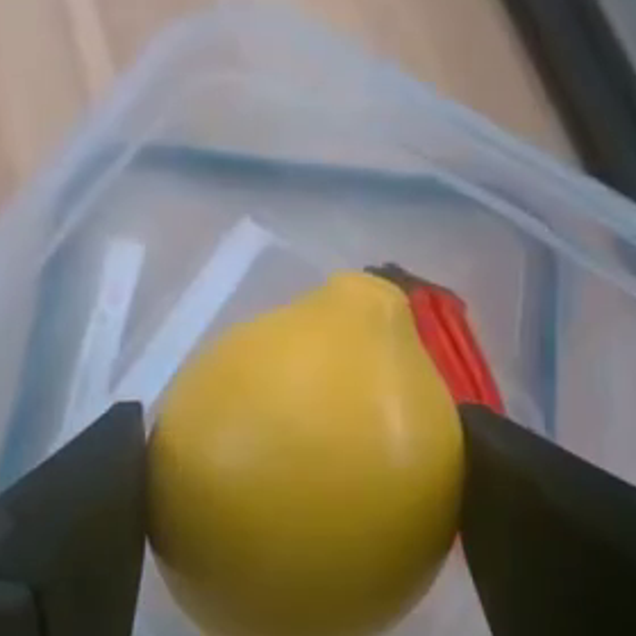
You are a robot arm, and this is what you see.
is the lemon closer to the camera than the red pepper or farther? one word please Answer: closer
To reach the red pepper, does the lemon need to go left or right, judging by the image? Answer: right
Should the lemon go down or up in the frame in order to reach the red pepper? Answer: up
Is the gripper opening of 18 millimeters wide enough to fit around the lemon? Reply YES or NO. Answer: NO
